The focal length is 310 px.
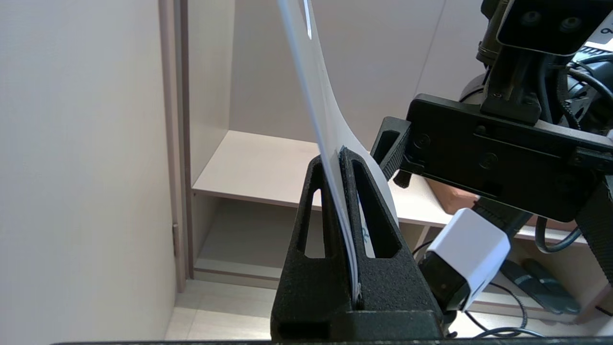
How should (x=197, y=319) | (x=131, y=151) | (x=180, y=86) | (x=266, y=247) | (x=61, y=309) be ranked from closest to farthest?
1. (x=61, y=309)
2. (x=131, y=151)
3. (x=180, y=86)
4. (x=197, y=319)
5. (x=266, y=247)

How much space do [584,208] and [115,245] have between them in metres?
0.625

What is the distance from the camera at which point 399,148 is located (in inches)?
7.52

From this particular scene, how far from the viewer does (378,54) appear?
3.868 feet

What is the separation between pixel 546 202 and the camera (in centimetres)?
18.8

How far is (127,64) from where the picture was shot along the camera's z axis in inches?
20.75

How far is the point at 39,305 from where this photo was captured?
360 mm

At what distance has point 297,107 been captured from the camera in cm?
127.4

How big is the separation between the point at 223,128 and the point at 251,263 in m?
0.524

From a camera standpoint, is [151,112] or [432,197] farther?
[432,197]

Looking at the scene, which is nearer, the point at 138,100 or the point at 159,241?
the point at 138,100

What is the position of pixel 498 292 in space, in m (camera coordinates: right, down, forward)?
(0.790, 0.474, 1.244)

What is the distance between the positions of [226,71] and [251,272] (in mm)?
731

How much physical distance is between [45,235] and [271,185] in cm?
68.9

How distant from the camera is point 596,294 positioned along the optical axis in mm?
1162

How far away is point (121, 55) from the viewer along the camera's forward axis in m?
0.505

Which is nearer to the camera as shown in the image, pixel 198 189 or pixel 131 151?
pixel 131 151

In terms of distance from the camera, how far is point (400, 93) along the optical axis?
4.111ft

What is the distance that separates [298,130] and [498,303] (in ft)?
3.460

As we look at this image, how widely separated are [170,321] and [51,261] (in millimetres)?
694

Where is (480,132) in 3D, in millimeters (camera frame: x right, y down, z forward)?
(109, -27, 192)

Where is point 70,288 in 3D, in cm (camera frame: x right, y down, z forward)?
(-31.6, 15.3, 41.8)

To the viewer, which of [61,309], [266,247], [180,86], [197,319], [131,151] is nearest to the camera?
[61,309]
